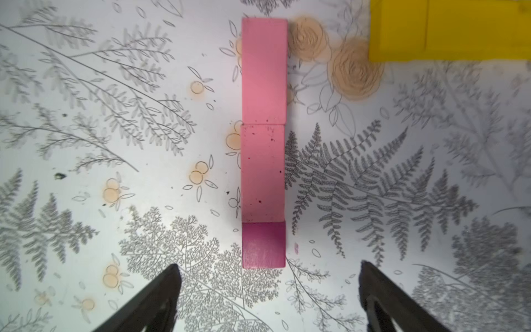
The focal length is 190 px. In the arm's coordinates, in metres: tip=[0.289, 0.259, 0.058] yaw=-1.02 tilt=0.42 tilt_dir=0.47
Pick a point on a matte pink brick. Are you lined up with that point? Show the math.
Matte pink brick: at (262, 139)
Where the gripper would land: (267, 245)
Gap right in the picture ≈ -0.003 m
Gap up in the picture ≈ 0.066 m
Picture right, in the arm's axes = (cos(yaw), sin(yaw)) = (cos(-1.02), sin(-1.02)) = (0.523, -0.852)
Picture up, in the arm's axes = (-sin(yaw), cos(yaw)) = (0.852, 0.523)
Move = gap right × picture right + gap up × picture up = -0.003 × (0.523, -0.852) + 0.066 × (0.852, 0.523) = (0.055, 0.037) m
Goal = tip + move = (0.289, 0.259) + (0.055, 0.037) = (0.344, 0.296) m
Distance to move = √(0.055² + 0.037²) = 0.066 m
Lined up (within 0.02 m)? 0.066 ≥ 0.02, so no
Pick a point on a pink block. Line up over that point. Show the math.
Pink block: at (264, 32)
Where the gripper would land: (267, 245)
Gap right in the picture ≈ -0.003 m
Gap up in the picture ≈ 0.127 m
Picture right, in the arm's axes = (cos(yaw), sin(yaw)) = (cos(-1.02), sin(-1.02)) = (0.523, -0.852)
Picture up, in the arm's axes = (-sin(yaw), cos(yaw)) = (0.852, 0.523)
Move = gap right × picture right + gap up × picture up = -0.003 × (0.523, -0.852) + 0.127 × (0.852, 0.523) = (0.107, 0.069) m
Goal = tip + move = (0.289, 0.259) + (0.107, 0.069) = (0.396, 0.328) m
Distance to move = √(0.107² + 0.069²) = 0.127 m
Lined up before the move (within 0.02 m)? 0.127 ≥ 0.02, so no
